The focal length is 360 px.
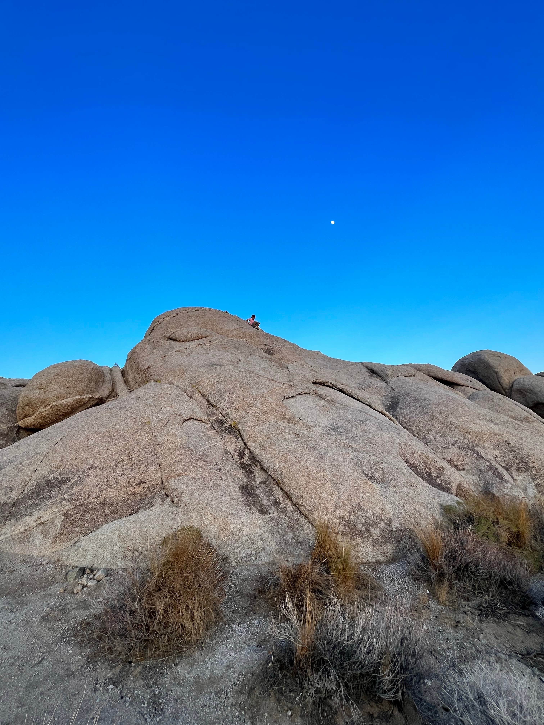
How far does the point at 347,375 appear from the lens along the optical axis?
1448 centimetres

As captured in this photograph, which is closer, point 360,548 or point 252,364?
point 360,548

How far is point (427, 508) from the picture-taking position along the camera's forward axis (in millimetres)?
6754

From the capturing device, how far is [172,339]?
511 inches

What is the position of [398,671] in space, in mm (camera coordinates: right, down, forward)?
(1224, 2987, 3453)

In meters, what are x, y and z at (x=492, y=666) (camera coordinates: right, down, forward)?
(2.24, 3.08, 3.62)

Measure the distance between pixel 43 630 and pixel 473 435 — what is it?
9507mm

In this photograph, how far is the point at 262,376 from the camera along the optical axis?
10188 mm

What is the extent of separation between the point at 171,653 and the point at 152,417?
16.3 feet

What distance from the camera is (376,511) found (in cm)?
648

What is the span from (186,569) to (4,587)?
2503 mm

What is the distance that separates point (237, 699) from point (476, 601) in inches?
131

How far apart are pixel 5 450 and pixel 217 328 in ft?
26.7

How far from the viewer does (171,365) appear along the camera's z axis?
35.1ft

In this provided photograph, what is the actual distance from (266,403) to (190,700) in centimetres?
594

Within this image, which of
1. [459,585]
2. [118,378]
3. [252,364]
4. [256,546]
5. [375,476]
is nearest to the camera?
[459,585]

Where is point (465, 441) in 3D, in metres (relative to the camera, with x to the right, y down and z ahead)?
(4.95, 2.03, 9.15)

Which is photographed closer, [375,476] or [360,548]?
[360,548]

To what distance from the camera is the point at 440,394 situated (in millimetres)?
11586

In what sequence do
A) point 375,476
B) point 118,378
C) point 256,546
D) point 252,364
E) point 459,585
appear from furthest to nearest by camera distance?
point 118,378 > point 252,364 > point 375,476 > point 256,546 > point 459,585

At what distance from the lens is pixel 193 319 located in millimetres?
14203

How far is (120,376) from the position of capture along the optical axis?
43.4ft
